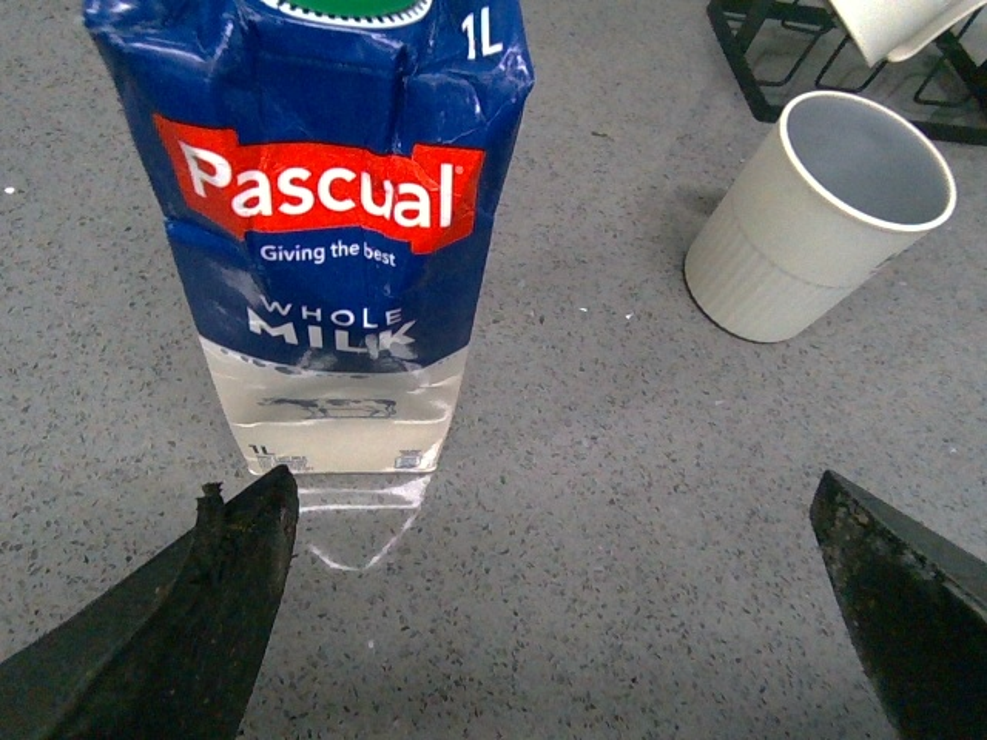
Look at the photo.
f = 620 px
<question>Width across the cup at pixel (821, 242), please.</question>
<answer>approx. 8 centimeters</answer>
